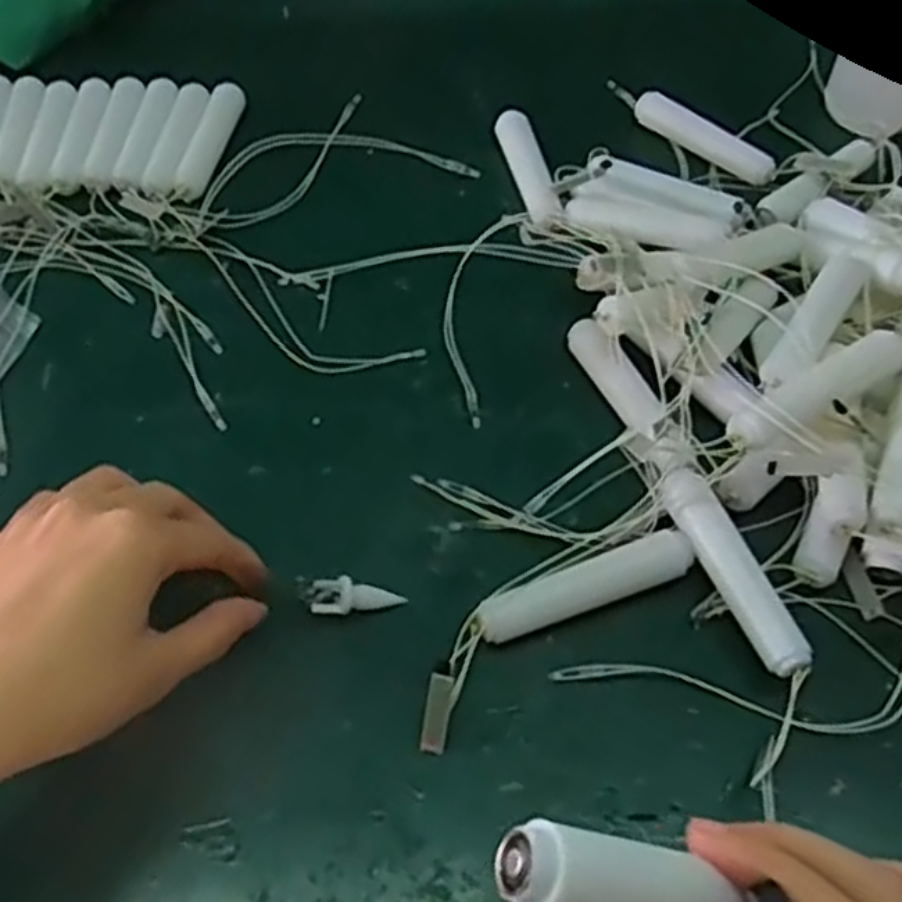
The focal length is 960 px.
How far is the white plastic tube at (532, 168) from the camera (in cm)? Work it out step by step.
Edge pixels: (505, 110), (550, 220)
Real size ≈ 6.6 cm
Size in pixels = sqrt((550 - 505)^2 + (220 - 110)^2) = 119 px
Depth = focal length * real size / size in pixels = 960 * 6.6 / 119 = 53.2 cm
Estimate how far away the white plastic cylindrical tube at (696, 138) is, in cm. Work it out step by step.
Edge pixels: (636, 100), (772, 178)
Real size ≈ 9.0 cm
Size in pixels = sqrt((772 - 636)^2 + (178 - 100)^2) = 157 px
Depth = focal length * real size / size in pixels = 960 * 9.0 / 157 = 55.0 cm
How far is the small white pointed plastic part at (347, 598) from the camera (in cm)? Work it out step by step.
Edge pixels: (308, 611), (405, 597)
Real size ≈ 3.8 cm
Size in pixels = sqrt((405 - 308)^2 + (611 - 597)^2) = 98 px
Depth = focal length * real size / size in pixels = 960 * 3.8 / 98 = 37.2 cm
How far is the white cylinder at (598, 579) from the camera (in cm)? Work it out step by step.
Edge pixels: (478, 628), (690, 545)
Real size ≈ 8.9 cm
Size in pixels = sqrt((690 - 478)^2 + (628 - 545)^2) = 228 px
Depth = focal length * real size / size in pixels = 960 * 8.9 / 228 = 37.5 cm
